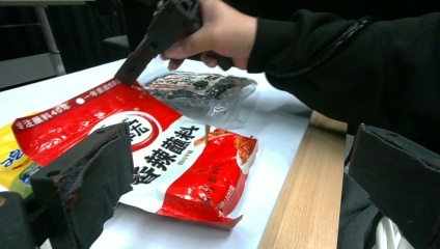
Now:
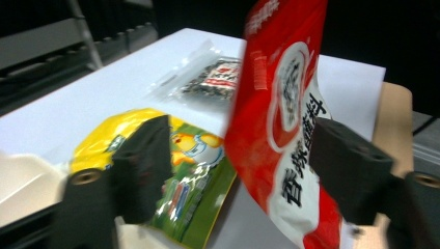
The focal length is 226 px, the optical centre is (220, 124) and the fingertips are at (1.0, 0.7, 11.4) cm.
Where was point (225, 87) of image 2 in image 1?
[165, 89]
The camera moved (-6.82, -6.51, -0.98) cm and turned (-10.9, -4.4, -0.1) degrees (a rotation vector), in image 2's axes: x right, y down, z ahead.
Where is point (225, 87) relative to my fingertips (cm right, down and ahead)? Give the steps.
Same point in image 1: (165, 89)
Lens distortion: small
With the camera's turn undone = (165, 89) rotated by (10.9, 4.4, 0.1) degrees = (181, 44)
Parallax in x = 181 - 225 = -44 px
Pixels from centre = 181 - 220 = -39 px
Depth = (focal length · move right - pixels from centre · move ahead) / parallax = (226 · (-6.82) - (-39) · (-0.98)) / (-44) = (-1541.32 - 38.22) / (-44) = -1579.54 / (-44) = 35.9 cm
Right of the camera = (x - centre x) · depth / focal length = (225 - 220) · 35.9 / 226 = 0.8 cm
Down from the camera = (y - centre y) · depth / focal length = (87 - 124) · 35.9 / 226 = -5.9 cm
From the fingertips = (right, down, depth) - fingertips = (0.8, -5.9, 35.9) - (1.0, 0.7, 11.4) = (-0.2, -6.6, 24.5) cm
Is that point where the fingertips would close? no
